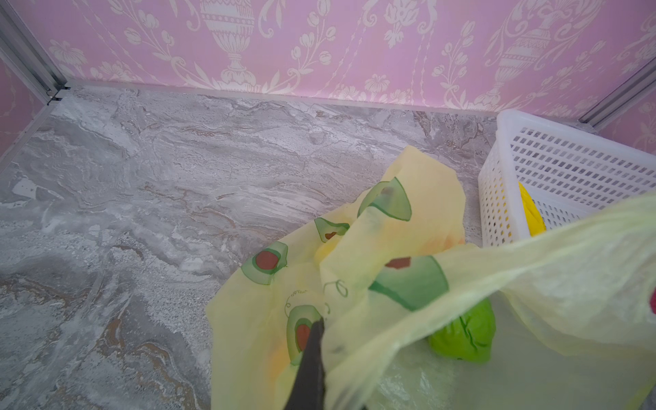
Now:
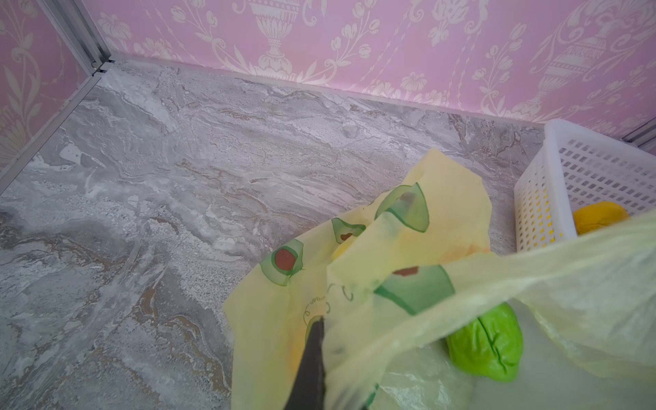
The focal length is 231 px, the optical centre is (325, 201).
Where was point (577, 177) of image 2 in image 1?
[534, 162]
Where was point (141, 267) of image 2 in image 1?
[105, 297]
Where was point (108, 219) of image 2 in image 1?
[68, 252]
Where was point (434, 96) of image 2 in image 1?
[398, 95]
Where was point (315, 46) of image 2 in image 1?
[276, 57]
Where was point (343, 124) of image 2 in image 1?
[309, 131]
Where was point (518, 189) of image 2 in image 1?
[481, 178]
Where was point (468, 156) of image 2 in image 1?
[434, 151]
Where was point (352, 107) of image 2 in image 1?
[318, 113]
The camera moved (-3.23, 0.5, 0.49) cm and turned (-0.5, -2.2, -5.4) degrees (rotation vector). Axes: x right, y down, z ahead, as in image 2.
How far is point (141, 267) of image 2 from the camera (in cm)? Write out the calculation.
Match in image 1: (105, 297)
Lens distortion: small
Corrected for the turn = (105, 297) rotated by (0.5, 2.2, 5.4) degrees = (114, 271)
Disparity in x = 114 - 141 = -27 px
Pixels from centre = 114 - 325 = -211 px
Depth = (focal length · move right - pixels from centre · move ahead) / disparity = (231 · (-3.23) - (-211) · 0.49) / (-27) = (-746.13 - (-103.39)) / (-27) = -642.74 / (-27) = 23.8 cm
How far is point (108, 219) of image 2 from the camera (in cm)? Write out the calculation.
Match in image 1: (68, 252)
Lens distortion: small
Corrected for the turn = (68, 252) rotated by (0.5, 2.2, 5.4) degrees = (84, 225)
Disparity in x = 84 - 108 = -24 px
Pixels from centre = 84 - 325 = -241 px
Depth = (focal length · move right - pixels from centre · move ahead) / disparity = (231 · (-3.23) - (-241) · 0.49) / (-24) = (-746.13 - (-118.09)) / (-24) = -628.04 / (-24) = 26.2 cm
